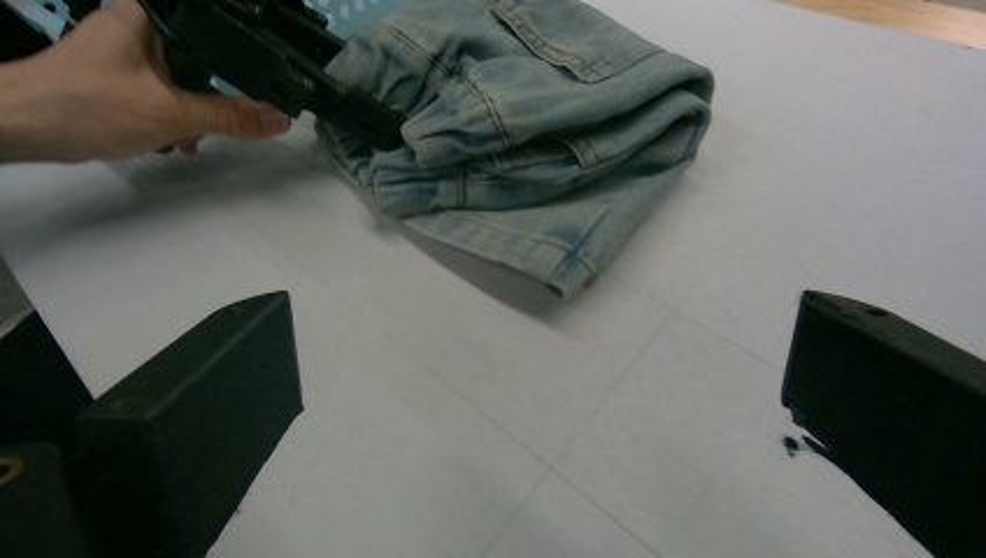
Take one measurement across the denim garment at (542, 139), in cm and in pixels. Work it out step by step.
Real size ≈ 17.9 cm
Edges: (355, 39), (654, 199)
Apparent size = sqrt((654 - 355)^2 + (199 - 39)^2) = 339 px
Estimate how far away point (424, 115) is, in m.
0.252
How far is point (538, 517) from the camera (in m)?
0.184
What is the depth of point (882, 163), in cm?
27.3
